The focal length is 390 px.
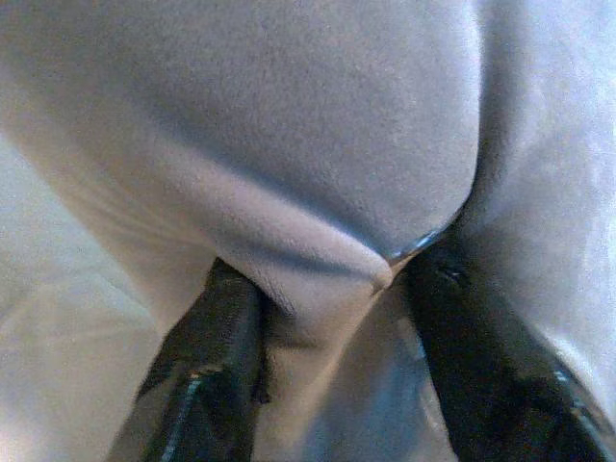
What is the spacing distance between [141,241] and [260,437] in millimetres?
53

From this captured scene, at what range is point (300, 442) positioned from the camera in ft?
0.295

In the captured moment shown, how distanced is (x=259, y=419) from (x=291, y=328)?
0.080ft

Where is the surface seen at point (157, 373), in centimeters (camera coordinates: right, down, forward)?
(-2.4, 2.2, 6.2)

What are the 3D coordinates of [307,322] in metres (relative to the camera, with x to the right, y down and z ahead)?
(-0.001, 0.018, 0.079)

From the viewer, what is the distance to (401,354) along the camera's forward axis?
87 millimetres

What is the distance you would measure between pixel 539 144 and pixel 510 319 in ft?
0.119

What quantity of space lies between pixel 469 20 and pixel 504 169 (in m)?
0.029

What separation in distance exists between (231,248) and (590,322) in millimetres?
77

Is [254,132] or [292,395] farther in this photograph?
[292,395]

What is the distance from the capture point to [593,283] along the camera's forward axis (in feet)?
0.275

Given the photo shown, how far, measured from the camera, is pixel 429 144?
0.235 ft

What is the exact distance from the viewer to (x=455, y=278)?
0.255 feet

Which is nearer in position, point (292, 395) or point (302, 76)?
point (302, 76)

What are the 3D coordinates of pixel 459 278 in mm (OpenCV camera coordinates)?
(29, 9, 78)

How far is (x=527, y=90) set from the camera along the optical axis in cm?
7.5

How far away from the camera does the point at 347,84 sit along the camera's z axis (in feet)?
0.205

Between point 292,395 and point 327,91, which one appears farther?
point 292,395

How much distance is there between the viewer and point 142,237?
93 mm

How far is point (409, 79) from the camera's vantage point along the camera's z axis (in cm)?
6.6

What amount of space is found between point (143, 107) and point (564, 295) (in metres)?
0.090
